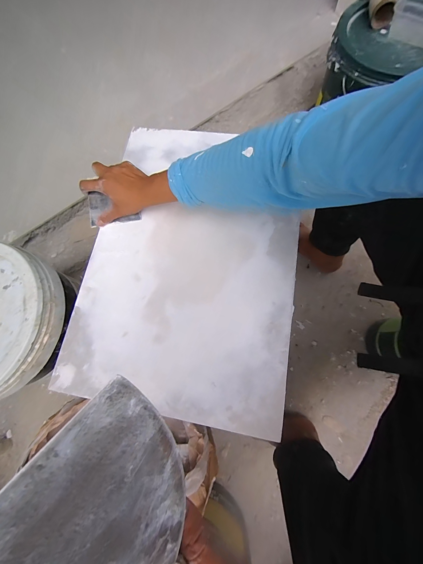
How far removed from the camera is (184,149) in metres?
0.523

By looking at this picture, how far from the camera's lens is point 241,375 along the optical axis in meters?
0.395

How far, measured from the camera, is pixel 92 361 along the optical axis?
42.2cm

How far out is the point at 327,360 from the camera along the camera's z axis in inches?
27.57

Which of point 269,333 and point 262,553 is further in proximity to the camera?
point 262,553

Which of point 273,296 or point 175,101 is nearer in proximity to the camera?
point 273,296

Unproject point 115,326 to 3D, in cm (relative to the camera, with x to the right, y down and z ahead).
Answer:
(-18.3, 8.6, 43.6)

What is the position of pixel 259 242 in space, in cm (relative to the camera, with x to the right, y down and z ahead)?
(9.5, -7.8, 44.9)

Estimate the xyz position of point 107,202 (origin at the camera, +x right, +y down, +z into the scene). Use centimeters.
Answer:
(-21.9, -16.6, 47.9)

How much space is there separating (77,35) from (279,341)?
4.486 ft

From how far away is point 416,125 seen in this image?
6.50 inches

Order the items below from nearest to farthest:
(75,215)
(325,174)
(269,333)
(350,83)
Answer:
(325,174) → (269,333) → (350,83) → (75,215)

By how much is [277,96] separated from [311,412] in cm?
105.7

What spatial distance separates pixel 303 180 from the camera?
0.277 m

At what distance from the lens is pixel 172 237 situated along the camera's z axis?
0.456 metres

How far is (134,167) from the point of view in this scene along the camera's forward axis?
0.452 meters

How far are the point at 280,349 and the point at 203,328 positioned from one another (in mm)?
140

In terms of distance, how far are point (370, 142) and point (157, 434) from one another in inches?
10.33

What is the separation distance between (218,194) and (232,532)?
0.700 meters

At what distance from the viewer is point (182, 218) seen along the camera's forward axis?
0.466m

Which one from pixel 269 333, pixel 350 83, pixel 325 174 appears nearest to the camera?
pixel 325 174

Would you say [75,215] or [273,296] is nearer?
[273,296]

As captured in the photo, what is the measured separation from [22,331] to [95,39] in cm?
113.5
